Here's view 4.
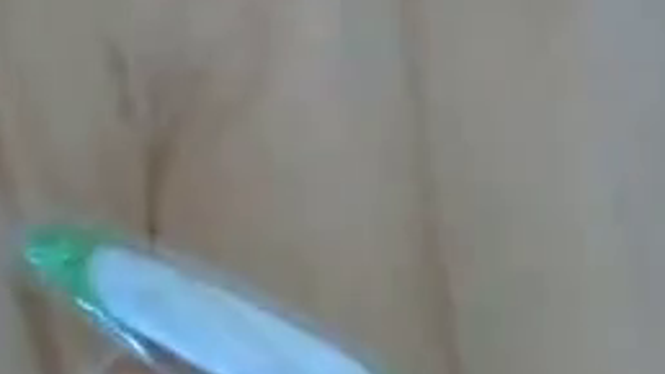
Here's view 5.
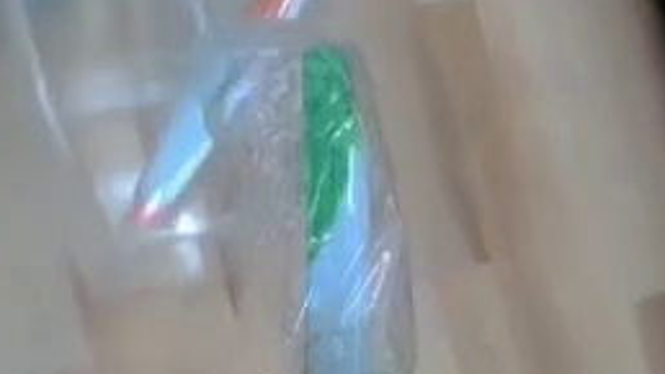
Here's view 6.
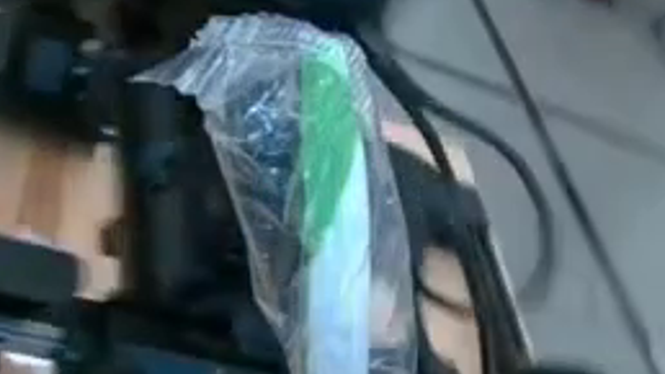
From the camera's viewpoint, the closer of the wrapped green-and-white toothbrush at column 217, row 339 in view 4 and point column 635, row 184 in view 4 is the wrapped green-and-white toothbrush at column 217, row 339 in view 4.
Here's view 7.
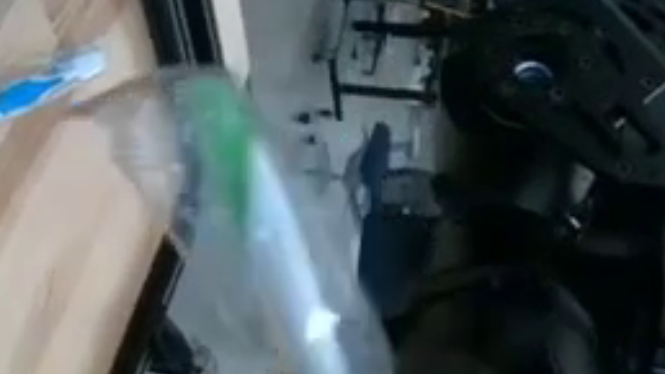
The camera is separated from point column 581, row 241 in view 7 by 0.253 metres.
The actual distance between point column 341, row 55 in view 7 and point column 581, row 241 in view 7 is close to 5.399 metres.
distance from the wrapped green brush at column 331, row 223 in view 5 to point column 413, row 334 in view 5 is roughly 0.159 metres
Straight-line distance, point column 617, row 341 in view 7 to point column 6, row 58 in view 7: 0.320 metres.
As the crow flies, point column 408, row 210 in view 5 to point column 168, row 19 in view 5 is 0.096 metres.
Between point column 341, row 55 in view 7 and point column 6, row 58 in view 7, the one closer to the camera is point column 6, row 58 in view 7.
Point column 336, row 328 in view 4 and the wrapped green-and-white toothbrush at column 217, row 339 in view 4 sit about 0.021 metres from each other.
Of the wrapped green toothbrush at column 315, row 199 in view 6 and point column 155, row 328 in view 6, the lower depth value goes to the wrapped green toothbrush at column 315, row 199 in view 6.
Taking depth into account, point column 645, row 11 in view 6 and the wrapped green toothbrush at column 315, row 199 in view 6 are 5.493 metres apart.
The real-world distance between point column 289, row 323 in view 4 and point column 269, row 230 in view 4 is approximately 0.016 metres.
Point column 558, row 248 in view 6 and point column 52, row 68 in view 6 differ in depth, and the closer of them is point column 52, row 68 in view 6.
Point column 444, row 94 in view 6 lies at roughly 3.181 metres from the camera.
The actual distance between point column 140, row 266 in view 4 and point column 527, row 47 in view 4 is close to 0.078 metres.
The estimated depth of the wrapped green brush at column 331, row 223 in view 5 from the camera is 0.105 metres.
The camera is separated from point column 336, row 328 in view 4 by 0.146 metres.
